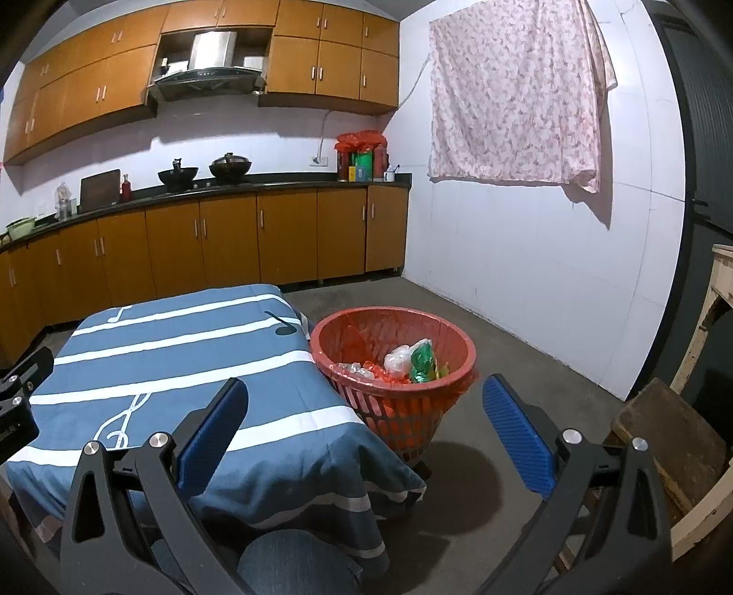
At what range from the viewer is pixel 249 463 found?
0.738 feet

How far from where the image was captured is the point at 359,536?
0.279m

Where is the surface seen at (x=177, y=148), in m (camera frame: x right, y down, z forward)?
(-1.459, -1.162, 1.582)

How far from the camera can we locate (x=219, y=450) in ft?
0.263

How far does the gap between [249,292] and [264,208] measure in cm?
120.2

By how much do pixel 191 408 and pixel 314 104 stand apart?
231.8cm

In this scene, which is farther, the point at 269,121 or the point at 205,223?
the point at 269,121

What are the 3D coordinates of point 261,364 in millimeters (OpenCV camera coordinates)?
(-150, 94, 377)

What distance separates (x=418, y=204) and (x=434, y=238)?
12.23 inches

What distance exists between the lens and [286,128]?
1.944 m

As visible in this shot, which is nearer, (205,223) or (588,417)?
(588,417)

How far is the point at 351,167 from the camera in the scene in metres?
2.092

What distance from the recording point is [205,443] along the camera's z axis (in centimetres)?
7.2

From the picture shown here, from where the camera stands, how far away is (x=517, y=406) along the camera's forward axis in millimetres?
84

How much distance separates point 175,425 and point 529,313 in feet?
5.016

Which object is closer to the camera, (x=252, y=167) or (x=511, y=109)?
(x=511, y=109)

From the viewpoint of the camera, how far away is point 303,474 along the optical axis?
0.237 meters

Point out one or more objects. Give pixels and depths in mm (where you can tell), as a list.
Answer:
- clear plastic bag (399, 359)
- wooden stool (674, 439)
- blue cloth (174, 361): 360 mm
- red plastic basket (440, 334): 535 mm
- green wrapper (424, 361): 480 mm
